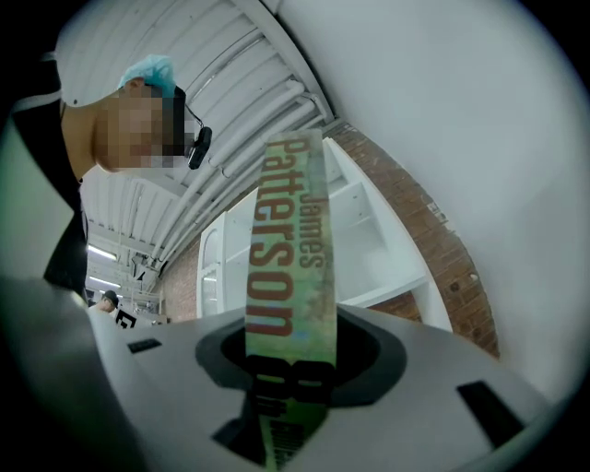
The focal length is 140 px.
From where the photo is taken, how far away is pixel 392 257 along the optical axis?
1.514ft

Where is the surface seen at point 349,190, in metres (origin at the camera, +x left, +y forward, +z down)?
(-0.163, 0.408, -0.135)

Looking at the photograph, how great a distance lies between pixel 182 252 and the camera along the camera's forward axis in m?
1.923

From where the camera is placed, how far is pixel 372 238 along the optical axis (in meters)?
0.539

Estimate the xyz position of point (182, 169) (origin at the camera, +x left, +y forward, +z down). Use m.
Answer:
(1.360, 1.296, -0.771)

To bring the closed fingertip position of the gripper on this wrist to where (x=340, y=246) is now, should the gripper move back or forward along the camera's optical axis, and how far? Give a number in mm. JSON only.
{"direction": "forward", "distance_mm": 493}

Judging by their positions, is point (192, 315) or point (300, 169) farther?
point (192, 315)

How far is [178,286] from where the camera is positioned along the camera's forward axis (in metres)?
1.639

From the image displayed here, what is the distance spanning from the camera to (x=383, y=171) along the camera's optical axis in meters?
0.684

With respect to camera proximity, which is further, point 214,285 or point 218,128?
point 218,128

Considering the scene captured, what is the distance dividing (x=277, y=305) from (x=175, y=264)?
289.8 centimetres

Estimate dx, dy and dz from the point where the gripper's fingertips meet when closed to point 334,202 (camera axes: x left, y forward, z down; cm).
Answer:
(-12.7, 33.4, -15.6)

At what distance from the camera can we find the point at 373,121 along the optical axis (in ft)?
2.046

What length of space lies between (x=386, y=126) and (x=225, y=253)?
3.497 feet

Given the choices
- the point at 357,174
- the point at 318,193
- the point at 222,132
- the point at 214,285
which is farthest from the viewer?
the point at 222,132

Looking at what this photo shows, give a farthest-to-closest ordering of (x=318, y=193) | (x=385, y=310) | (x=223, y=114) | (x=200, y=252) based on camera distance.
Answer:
(x=223, y=114)
(x=200, y=252)
(x=385, y=310)
(x=318, y=193)

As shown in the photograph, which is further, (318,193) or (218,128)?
(218,128)

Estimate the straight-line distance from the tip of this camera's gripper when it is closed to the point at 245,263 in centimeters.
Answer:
62.8

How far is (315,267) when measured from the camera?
72 mm

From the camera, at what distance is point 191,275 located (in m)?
1.474

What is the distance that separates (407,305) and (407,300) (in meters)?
0.019

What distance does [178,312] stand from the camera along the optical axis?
1441 mm

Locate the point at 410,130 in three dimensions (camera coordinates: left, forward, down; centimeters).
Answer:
(-47.2, 40.2, -43.1)

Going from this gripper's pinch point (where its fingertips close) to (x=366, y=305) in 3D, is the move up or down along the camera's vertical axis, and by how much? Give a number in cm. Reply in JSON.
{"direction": "down", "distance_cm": 11.1}

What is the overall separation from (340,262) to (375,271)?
0.487 feet

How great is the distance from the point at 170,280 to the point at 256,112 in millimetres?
2922

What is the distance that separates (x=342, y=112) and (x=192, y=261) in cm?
234.9
